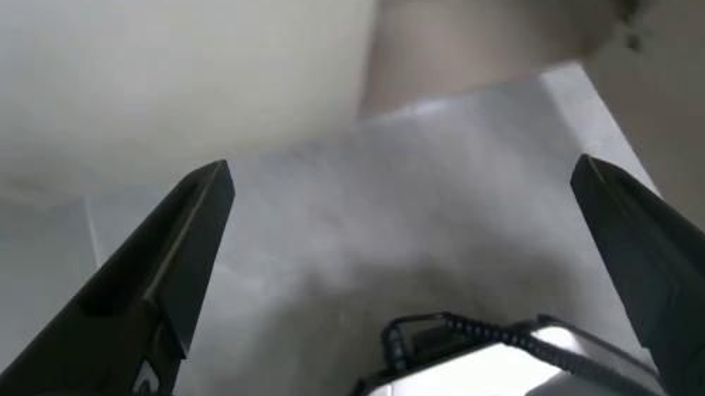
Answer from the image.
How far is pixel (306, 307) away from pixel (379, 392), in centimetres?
24.7

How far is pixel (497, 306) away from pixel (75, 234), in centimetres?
66.1

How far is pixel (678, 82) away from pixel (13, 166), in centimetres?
78.9

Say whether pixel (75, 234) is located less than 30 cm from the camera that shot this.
nope

